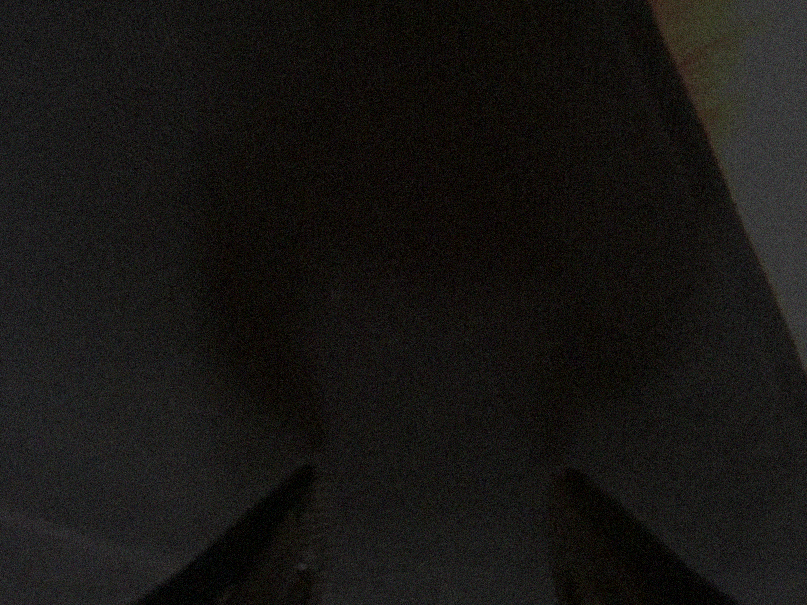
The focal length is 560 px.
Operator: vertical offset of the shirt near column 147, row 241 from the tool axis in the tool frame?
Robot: Shift 41 mm up to line up.
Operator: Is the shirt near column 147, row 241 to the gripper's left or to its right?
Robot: I'd say left.
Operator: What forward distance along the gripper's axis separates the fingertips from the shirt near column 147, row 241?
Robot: About 11 mm along the axis.
